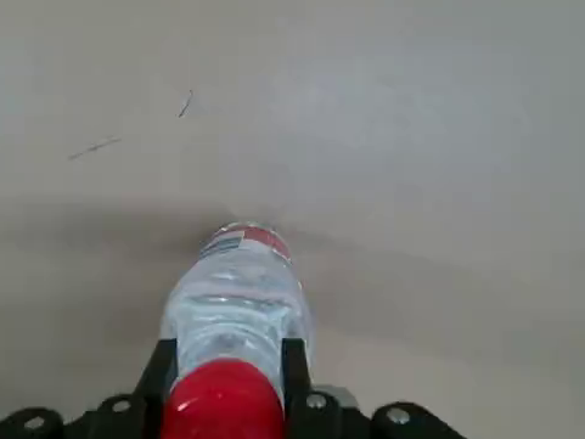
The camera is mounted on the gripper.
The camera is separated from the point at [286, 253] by 0.322 metres.
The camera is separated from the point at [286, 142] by 0.326 metres.
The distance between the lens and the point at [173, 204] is 0.330 metres.
